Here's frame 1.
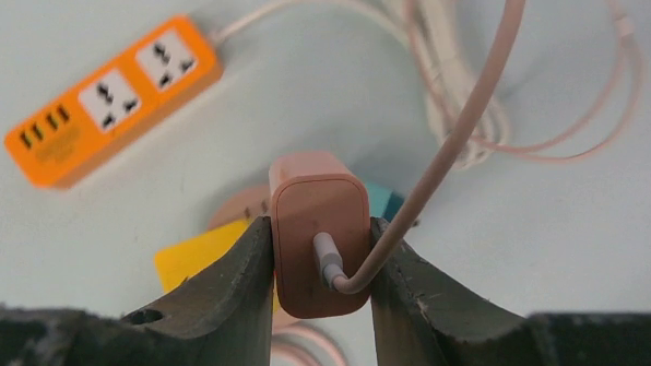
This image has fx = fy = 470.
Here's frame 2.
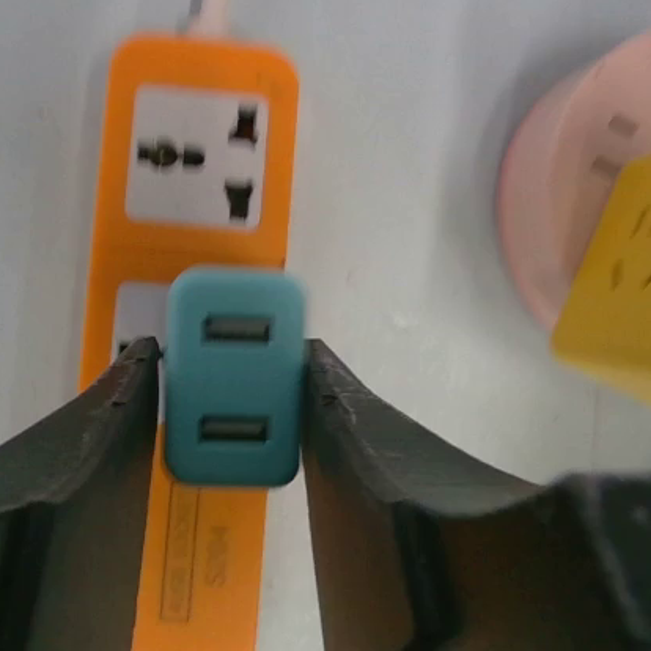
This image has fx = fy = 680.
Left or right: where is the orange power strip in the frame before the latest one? left
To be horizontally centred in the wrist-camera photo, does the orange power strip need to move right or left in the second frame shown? right
